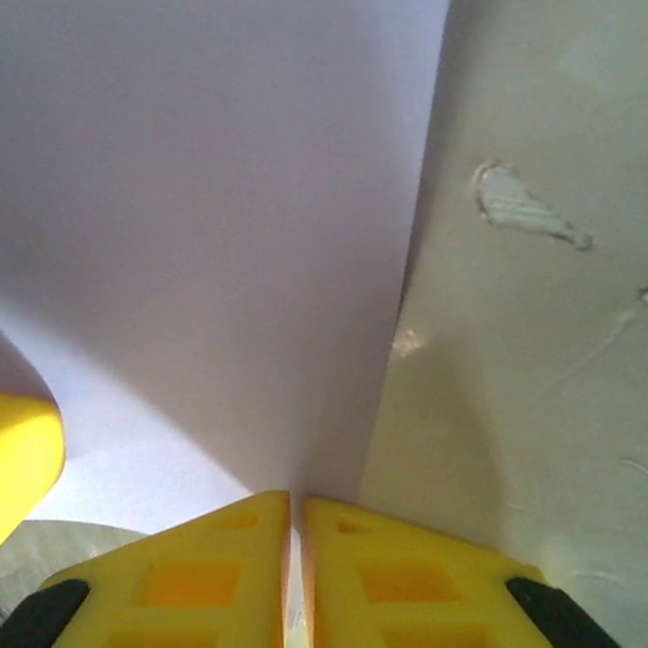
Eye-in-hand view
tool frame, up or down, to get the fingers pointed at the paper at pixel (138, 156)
It's up in the gripper's frame.

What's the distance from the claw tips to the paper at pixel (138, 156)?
I'd put it at 6.2 centimeters.

